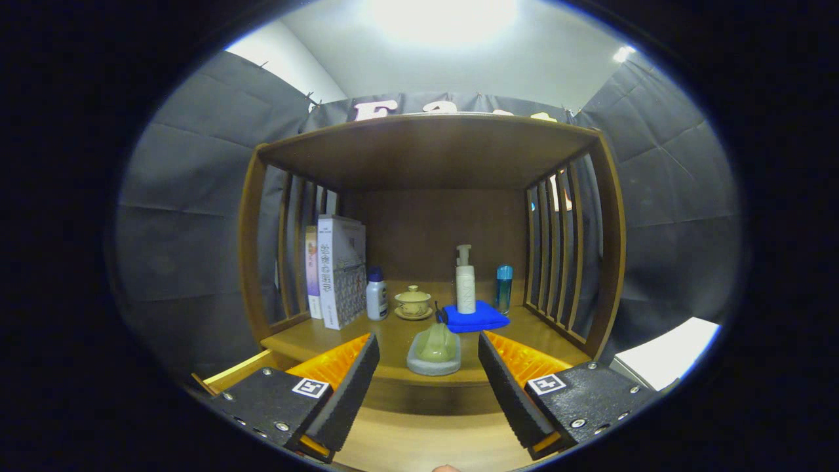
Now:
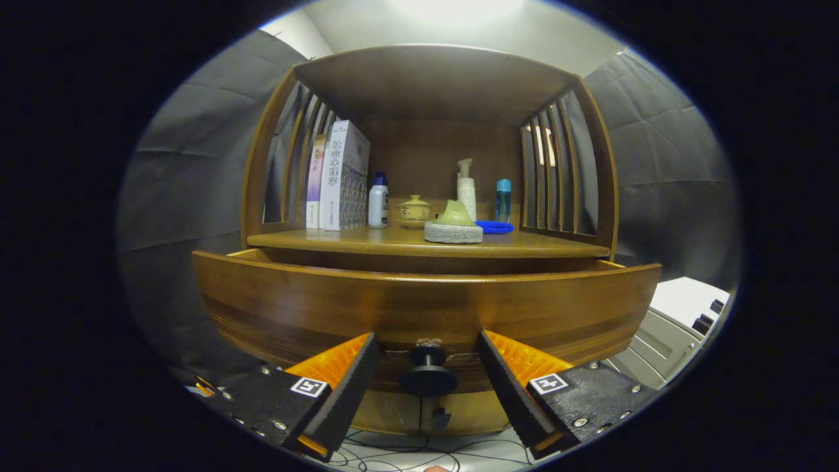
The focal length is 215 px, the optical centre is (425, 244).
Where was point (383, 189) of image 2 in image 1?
[379, 285]
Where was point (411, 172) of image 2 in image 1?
[410, 250]
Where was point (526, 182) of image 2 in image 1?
[531, 254]
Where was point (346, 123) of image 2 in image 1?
[331, 220]
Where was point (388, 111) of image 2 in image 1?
[381, 184]
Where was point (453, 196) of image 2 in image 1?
[455, 276]
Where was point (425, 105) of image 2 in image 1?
[419, 177]
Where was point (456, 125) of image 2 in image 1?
[456, 193]
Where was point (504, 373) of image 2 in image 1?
on the gripper
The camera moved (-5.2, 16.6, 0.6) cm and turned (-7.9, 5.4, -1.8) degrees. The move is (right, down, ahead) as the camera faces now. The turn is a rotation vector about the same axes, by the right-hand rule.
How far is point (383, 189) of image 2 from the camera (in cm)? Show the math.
Match in image 1: (379, 285)
Lens distortion: too large to triangulate
Estimated depth ≈ 42.9 cm
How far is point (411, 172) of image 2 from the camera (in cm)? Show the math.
Match in image 1: (410, 250)
Lens distortion: too large to triangulate
Estimated depth ≈ 55.1 cm
